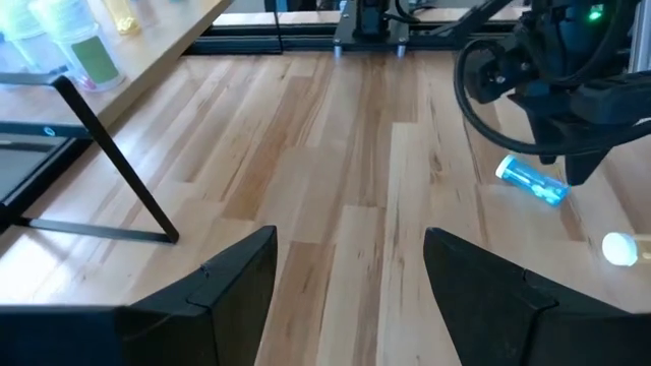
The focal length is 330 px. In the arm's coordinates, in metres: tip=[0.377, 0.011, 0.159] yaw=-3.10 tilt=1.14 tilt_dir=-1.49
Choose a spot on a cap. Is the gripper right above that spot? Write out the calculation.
Cap: at (617, 244)
Spot straight below the gripper: below the picture
Gap right in the picture: about 0.211 m
Gap up in the picture: about 0.088 m
Picture right, in the arm's axes = (cos(yaw), sin(yaw)) = (cos(-3.10), sin(-3.10)) = (-0.999, -0.042)
Picture up, in the arm's axes = (-sin(yaw), cos(yaw)) = (0.042, -0.999)
Move = gap right * picture right + gap up * picture up = 0.211 * (-0.999, -0.042) + 0.088 * (0.042, -0.999) = (-0.207, -0.097) m
Target = tip + move = (0.377, 0.011) + (-0.207, -0.097) = (0.170, -0.086) m
Length of the move = sqrt((-0.207)^2 + (-0.097)^2) = 0.229 m
Lined up (within 0.02 m)? 0.229 >= 0.02, so no
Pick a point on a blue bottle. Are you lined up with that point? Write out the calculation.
Blue bottle: at (514, 171)
Spot straight below the gripper: below the picture
Gap right in the picture: about 0.164 m
Gap up in the picture: about 0.177 m
Picture right, in the arm's axes = (cos(yaw), sin(yaw)) = (cos(-3.10), sin(-3.10)) = (-0.999, -0.042)
Picture up, in the arm's axes = (-sin(yaw), cos(yaw)) = (0.042, -0.999)
Move = gap right * picture right + gap up * picture up = 0.164 * (-0.999, -0.042) + 0.177 * (0.042, -0.999) = (-0.156, -0.184) m
Target = tip + move = (0.377, 0.011) + (-0.156, -0.184) = (0.221, -0.173) m
Length of the move = sqrt((-0.156)^2 + (-0.184)^2) = 0.241 m
Lined up (within 0.02 m)? 0.241 >= 0.02, so no
